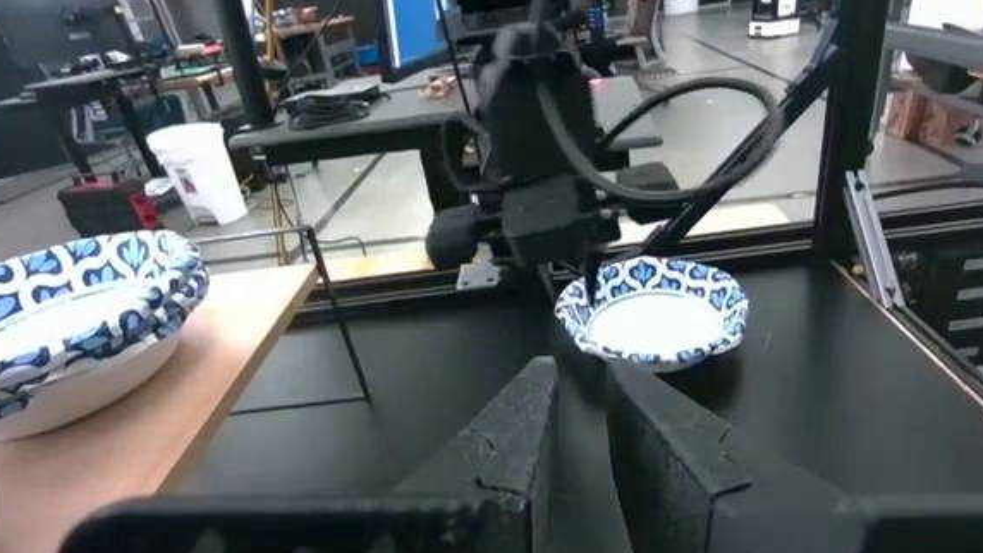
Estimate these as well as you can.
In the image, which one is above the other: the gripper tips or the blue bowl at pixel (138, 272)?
The blue bowl at pixel (138, 272) appears above the gripper tips in the image.
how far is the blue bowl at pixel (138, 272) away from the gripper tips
Looks like 15.9 in.
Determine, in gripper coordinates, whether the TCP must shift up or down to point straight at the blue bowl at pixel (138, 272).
Move down.
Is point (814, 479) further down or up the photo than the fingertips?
Point (814, 479) is further down in the photo.
